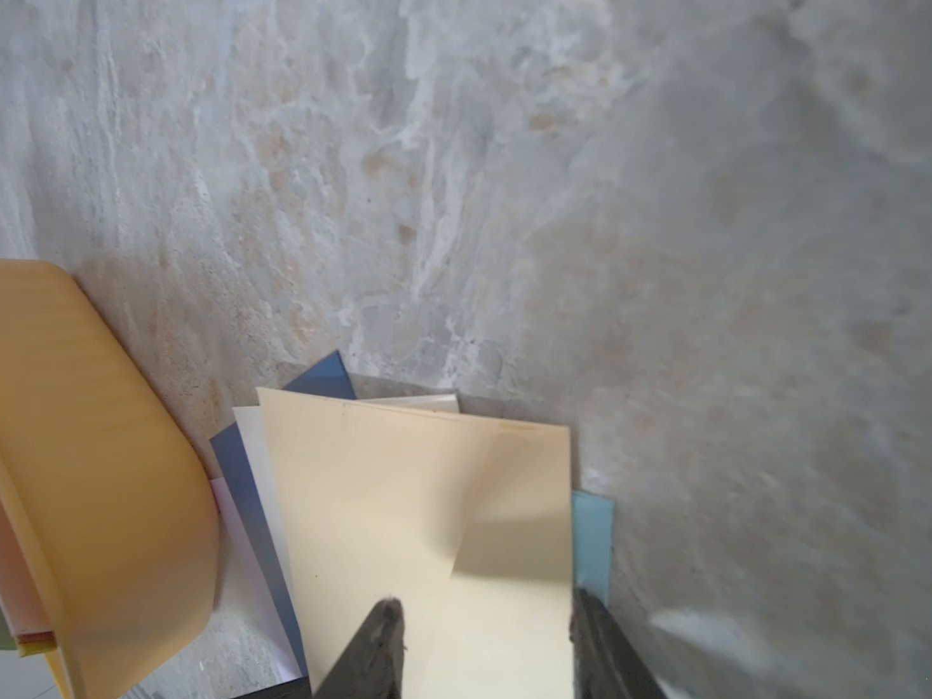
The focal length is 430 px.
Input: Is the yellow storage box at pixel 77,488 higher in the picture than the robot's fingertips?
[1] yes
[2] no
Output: 1
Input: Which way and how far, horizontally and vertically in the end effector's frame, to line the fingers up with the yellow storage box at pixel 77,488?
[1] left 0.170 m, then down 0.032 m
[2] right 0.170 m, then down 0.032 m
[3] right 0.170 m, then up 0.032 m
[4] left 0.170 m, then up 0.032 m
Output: 1
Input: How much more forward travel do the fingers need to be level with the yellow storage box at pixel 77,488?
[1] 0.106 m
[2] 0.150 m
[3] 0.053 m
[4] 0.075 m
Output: 4
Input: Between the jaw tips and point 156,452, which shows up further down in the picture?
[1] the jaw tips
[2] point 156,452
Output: 1
